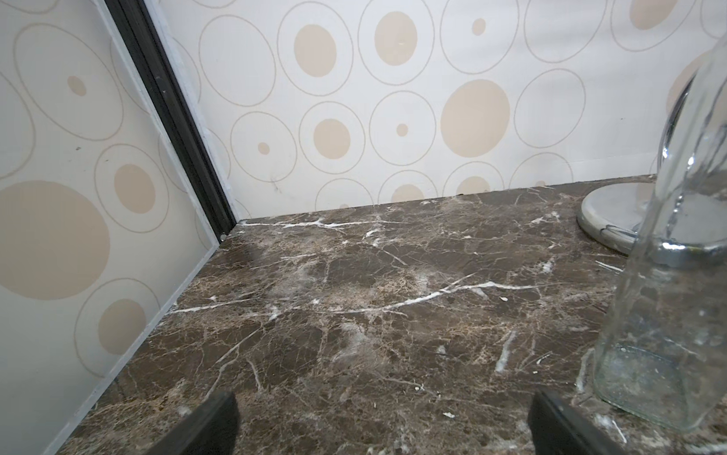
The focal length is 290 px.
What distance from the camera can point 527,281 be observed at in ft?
0.930

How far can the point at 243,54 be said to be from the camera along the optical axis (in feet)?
1.406

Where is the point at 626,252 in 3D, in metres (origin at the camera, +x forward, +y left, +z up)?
(0.286, -0.273, -0.025)

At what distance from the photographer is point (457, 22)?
15.46 inches

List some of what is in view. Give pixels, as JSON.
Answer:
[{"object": "capped bottle", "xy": [675, 318]}]

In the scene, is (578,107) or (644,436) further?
(578,107)

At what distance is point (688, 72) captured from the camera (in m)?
0.396

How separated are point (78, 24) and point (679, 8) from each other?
726 mm

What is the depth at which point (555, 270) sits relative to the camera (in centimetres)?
28.7

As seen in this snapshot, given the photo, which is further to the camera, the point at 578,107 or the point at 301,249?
the point at 578,107

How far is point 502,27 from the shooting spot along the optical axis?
391 mm

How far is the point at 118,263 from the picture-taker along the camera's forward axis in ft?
1.187

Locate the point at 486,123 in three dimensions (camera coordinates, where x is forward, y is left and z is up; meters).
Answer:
(0.448, -0.191, 0.149)

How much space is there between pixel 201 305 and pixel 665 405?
16.01 inches

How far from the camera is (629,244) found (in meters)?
0.282

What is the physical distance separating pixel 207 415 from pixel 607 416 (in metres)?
0.229

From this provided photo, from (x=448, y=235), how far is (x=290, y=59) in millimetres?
315

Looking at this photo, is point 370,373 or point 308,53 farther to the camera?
point 308,53
